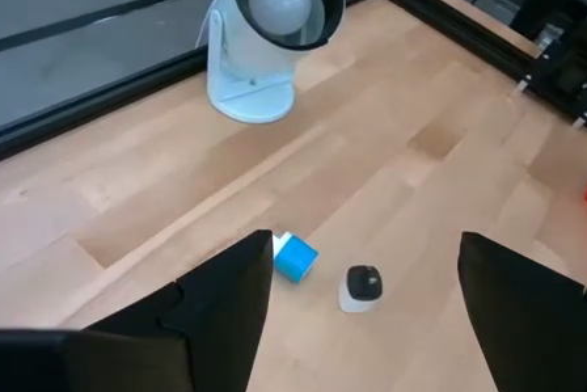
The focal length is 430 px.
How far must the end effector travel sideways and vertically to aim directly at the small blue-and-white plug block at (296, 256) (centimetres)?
left: 3.5 / down: 13.4
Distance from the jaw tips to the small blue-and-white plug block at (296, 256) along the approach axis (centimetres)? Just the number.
22.0
